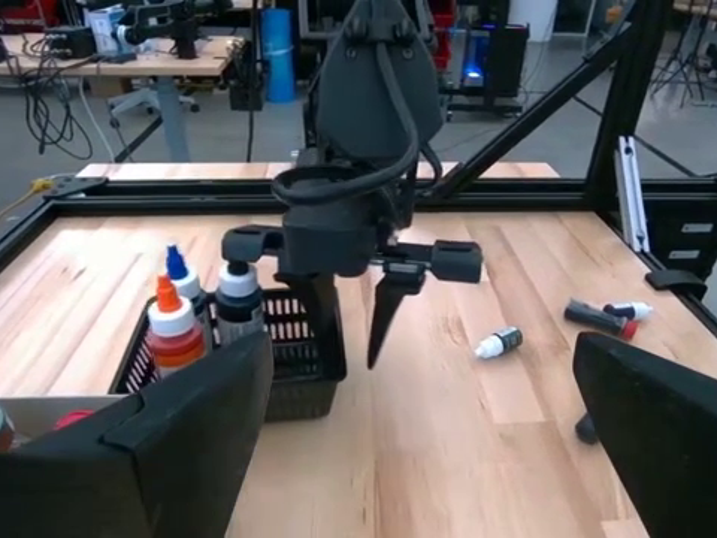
Operator: Compared with the black bin @ <302, 401>, is the spot at <151, 440> closer to the camera?
Robot: yes
Operator: What's the depth to the spot at <575, 199>? In cm, please. A rough figure will do.
Robot: 66
Operator: Q: distance between the black bin @ <302, 401> and the spot at <439, 338>? In cm, please. A rough figure will do.
Robot: 15
